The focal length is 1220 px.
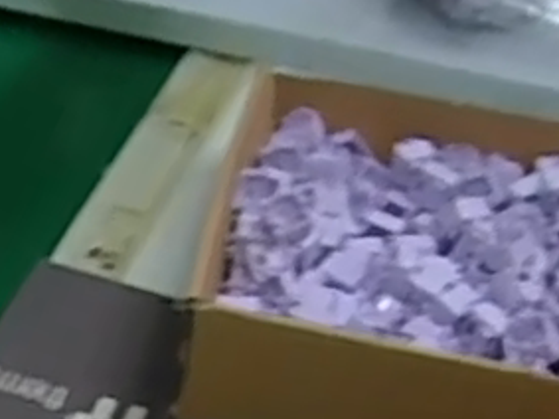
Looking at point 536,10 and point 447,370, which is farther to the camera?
point 536,10

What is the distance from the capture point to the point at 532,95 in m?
0.76

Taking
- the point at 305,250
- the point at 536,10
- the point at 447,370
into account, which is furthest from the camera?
the point at 536,10

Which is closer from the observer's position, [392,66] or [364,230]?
[364,230]

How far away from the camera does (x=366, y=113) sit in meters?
0.65

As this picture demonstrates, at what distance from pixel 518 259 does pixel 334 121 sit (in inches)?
5.51

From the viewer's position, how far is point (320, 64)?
76.7 centimetres

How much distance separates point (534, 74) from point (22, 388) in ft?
1.32

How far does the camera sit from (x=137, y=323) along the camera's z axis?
0.59m

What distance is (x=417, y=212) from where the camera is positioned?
2.069 feet

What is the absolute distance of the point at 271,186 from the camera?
58.9 cm

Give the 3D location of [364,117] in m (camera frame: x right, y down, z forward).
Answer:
(0.045, -0.049, 0.650)

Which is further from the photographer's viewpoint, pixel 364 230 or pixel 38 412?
pixel 364 230

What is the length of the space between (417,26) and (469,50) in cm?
3.7

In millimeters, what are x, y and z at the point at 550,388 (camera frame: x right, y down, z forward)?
(105, 69, 476)

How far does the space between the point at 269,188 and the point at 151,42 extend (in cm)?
24.4

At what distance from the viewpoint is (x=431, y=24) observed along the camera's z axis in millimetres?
783

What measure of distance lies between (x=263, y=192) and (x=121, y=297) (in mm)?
86

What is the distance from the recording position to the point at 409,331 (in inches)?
21.34

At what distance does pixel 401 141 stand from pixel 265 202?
0.361ft

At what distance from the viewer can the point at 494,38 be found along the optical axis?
773 mm

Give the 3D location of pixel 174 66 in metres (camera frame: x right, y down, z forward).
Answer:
(-0.069, -0.094, 0.805)

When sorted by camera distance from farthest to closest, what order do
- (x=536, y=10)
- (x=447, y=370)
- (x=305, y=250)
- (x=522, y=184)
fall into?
(x=536, y=10)
(x=522, y=184)
(x=305, y=250)
(x=447, y=370)
